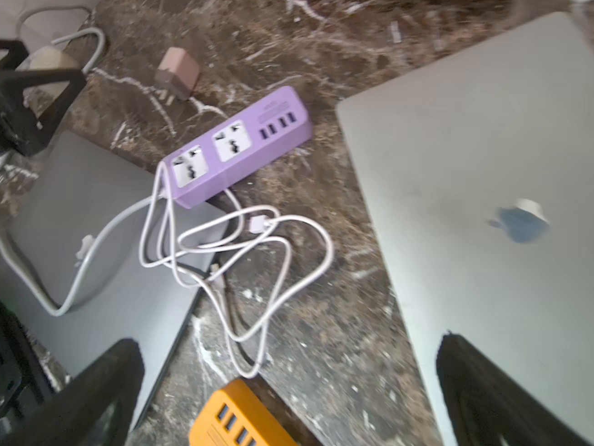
Query: Is the silver laptop @ [552, 237] on the gripper's right or left side?
Result: right
Query: What left-right shift would put the TCP in line with the purple power strip @ [271, 127]? (in centimeters) Number only. Positive means right.
Result: -2.1
Query: Find the depth of the silver laptop @ [552, 237]. (in centimeters) Number only.
Result: 22.5
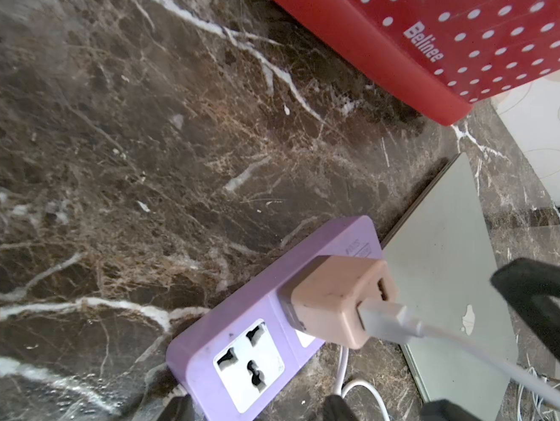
Query: Is the grey laptop @ [438, 253] on the gripper's right or left side?
Result: right
Query: What left-right shift would put the TCP in line with the purple power strip @ [345, 237]? (in centimeters) Number only. Count right as positive.
Result: +5.9
Query: Find the depth of the grey laptop @ [438, 253]. (in centimeters) Number only.
Result: 29.2
